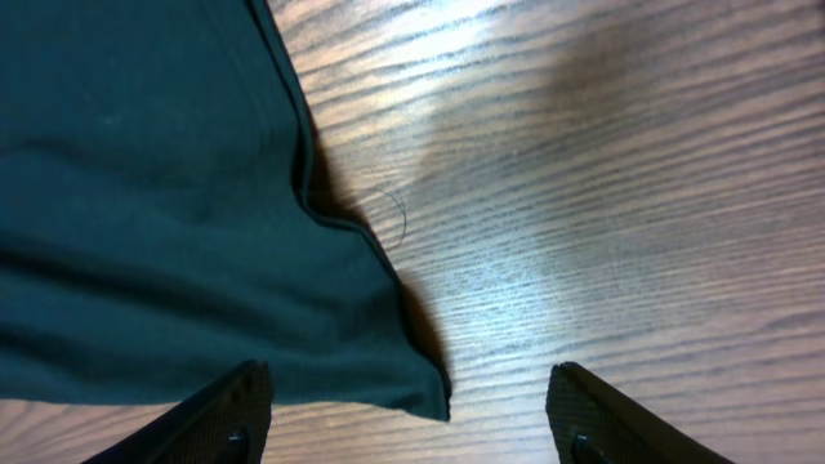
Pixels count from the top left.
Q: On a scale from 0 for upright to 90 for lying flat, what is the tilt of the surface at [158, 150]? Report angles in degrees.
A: 88
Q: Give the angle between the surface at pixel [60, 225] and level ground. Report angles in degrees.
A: 0
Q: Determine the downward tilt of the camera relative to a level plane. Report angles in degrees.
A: 60
